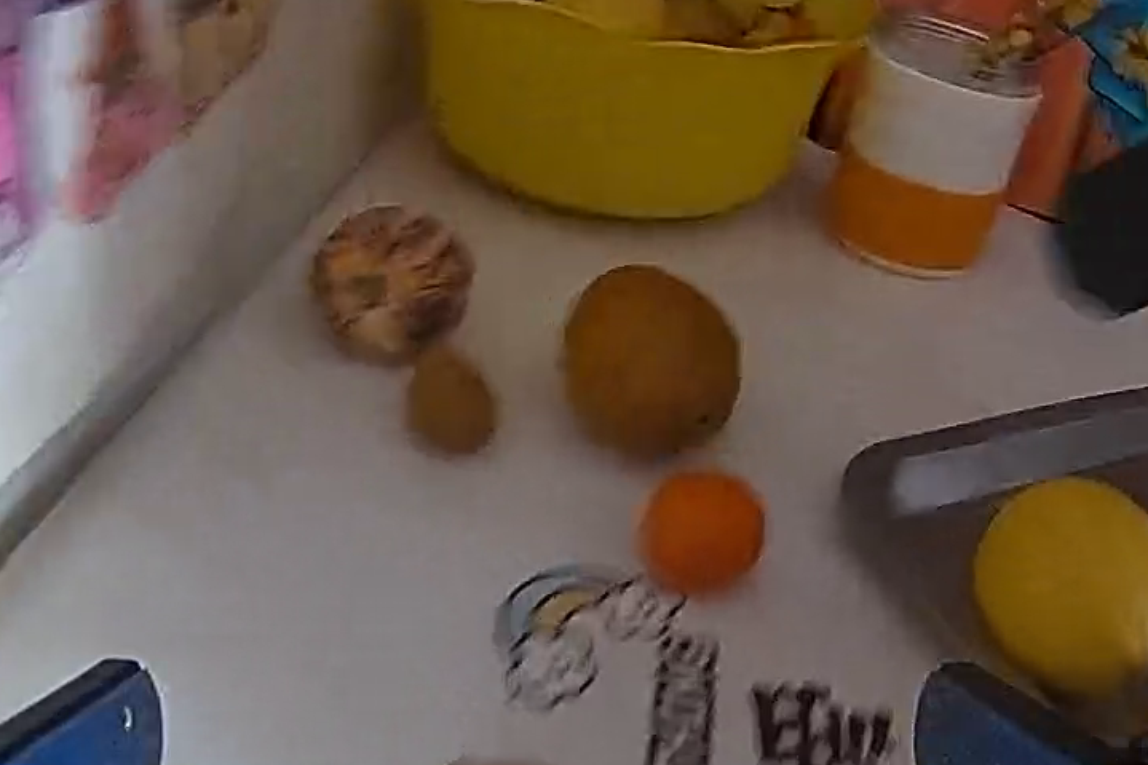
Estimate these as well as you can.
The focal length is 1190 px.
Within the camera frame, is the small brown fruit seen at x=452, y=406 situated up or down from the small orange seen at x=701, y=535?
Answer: up
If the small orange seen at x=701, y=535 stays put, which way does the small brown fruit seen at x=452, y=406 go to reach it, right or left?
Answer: right
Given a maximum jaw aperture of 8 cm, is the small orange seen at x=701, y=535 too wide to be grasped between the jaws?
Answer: no
